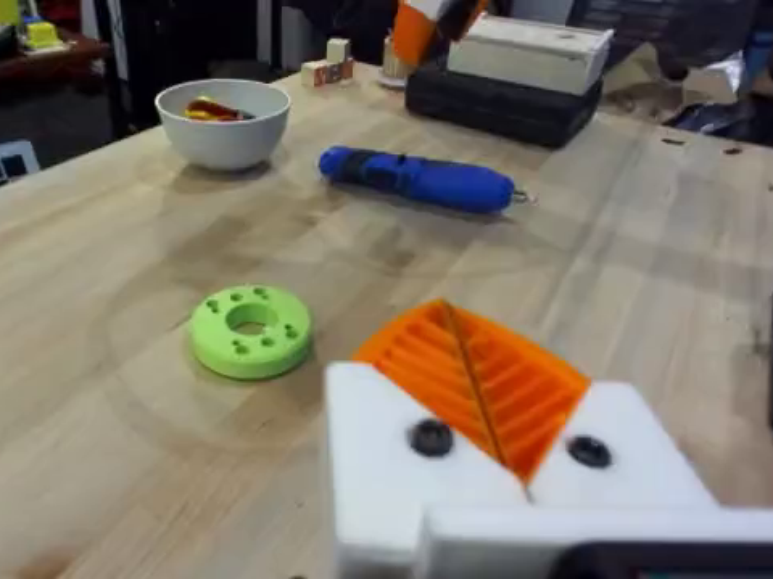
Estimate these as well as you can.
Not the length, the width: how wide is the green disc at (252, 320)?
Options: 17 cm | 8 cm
8 cm
